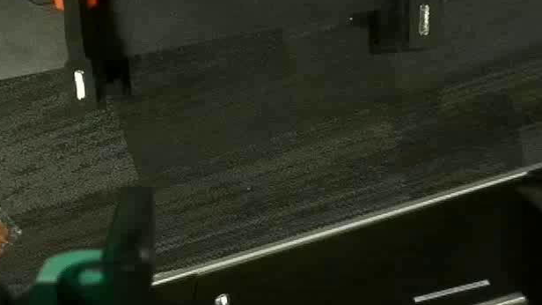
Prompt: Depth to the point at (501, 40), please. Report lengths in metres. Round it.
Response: 1.38 metres

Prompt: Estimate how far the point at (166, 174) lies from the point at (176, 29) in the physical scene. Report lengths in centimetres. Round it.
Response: 91 centimetres

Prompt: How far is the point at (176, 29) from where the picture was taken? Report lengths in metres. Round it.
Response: 0.50 metres

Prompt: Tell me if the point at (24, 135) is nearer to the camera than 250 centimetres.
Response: yes

